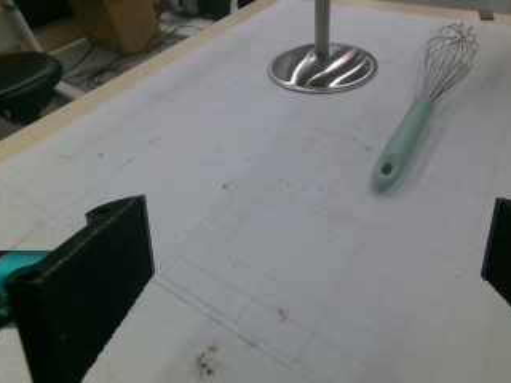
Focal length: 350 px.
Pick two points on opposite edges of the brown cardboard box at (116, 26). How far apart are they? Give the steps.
Actual span ≈ 48.7 cm
Opposite edges: (82, 26), (158, 26)
Apparent span = 158 - 82 = 76 px
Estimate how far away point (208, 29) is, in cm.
61.5
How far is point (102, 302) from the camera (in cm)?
7.1
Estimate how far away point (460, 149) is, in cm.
33.8
